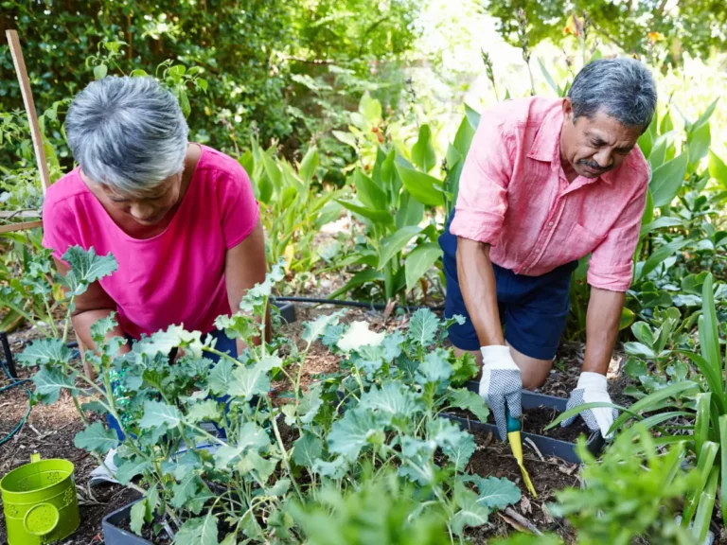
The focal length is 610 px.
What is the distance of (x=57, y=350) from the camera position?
1169 mm

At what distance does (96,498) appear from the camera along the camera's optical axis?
1488 millimetres

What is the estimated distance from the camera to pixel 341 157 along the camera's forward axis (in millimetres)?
5863

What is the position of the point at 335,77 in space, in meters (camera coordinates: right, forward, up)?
(-0.30, 6.45, 2.07)

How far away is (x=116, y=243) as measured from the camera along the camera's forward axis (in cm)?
169

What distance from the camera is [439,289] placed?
108 inches

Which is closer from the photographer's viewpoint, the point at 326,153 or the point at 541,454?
the point at 541,454

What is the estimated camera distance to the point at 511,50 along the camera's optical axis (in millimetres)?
7621

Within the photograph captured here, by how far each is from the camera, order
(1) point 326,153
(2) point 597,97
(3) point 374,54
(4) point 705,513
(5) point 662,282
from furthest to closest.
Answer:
(3) point 374,54 → (1) point 326,153 → (5) point 662,282 → (2) point 597,97 → (4) point 705,513

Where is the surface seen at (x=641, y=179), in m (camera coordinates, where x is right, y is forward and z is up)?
(0.79, 1.72, 0.26)

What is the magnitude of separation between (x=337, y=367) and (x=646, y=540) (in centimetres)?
118

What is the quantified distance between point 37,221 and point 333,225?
288cm

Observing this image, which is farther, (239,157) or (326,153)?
(326,153)

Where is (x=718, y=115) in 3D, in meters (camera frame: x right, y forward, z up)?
(2.29, 3.92, 1.01)

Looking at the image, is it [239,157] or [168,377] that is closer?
[168,377]

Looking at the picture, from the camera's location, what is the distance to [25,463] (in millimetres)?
1713

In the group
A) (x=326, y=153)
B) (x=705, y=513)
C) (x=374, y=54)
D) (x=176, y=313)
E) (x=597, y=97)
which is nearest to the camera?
(x=705, y=513)

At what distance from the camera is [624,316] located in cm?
204

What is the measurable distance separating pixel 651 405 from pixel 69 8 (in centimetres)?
409

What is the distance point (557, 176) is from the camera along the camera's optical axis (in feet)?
5.67

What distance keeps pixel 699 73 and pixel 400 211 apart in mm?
3469

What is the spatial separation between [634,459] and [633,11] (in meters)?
13.8

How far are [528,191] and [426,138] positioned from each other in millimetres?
789
